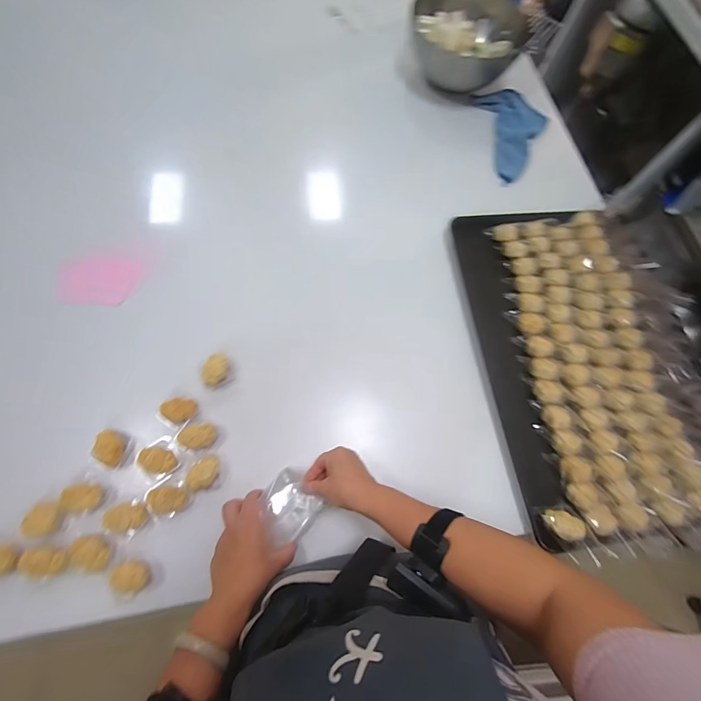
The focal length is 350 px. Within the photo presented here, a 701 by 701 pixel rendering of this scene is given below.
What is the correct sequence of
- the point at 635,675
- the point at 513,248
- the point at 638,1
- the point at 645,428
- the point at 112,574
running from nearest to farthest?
the point at 635,675
the point at 112,574
the point at 645,428
the point at 513,248
the point at 638,1

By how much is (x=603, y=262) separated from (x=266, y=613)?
83.6 centimetres

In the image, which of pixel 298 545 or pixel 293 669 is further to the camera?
pixel 298 545

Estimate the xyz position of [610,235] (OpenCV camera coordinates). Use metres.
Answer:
(0.531, -0.236, 0.721)

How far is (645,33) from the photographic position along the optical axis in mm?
1284

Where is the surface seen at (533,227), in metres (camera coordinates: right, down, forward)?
(0.365, -0.245, 0.704)

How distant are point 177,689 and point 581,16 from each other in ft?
8.00

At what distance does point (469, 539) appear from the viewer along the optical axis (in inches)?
13.79

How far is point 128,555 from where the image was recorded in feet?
1.58

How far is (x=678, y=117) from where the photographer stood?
145.7cm

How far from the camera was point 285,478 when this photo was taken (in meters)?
0.51

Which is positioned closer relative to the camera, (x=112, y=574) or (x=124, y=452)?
(x=112, y=574)

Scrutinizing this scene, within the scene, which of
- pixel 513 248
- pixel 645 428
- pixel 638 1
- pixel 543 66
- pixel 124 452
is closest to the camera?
pixel 124 452

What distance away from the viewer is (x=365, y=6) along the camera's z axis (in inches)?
38.24

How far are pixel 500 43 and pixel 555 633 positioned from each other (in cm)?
117.7

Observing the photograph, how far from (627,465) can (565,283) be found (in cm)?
34.2

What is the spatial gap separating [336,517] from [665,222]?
1537 millimetres

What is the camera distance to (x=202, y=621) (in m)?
0.38

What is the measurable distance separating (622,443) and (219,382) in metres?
0.66

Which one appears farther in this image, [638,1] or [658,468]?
[638,1]

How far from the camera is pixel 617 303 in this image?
2.132ft

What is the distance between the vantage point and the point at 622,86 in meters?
1.52

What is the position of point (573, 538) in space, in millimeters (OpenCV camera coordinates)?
(319, 270, 506)
